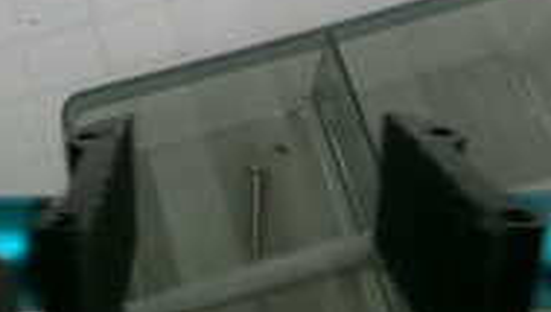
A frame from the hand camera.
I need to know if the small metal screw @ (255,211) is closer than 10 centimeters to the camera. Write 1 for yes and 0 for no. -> 0
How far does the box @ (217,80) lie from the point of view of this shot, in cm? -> 15.2 centimeters.
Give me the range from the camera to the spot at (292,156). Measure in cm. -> 18.2 centimeters.
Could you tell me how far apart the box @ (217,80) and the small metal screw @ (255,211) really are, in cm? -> 4.2 centimeters.
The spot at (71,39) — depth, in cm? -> 19.2 centimeters.
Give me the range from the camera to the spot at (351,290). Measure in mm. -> 171 millimeters.
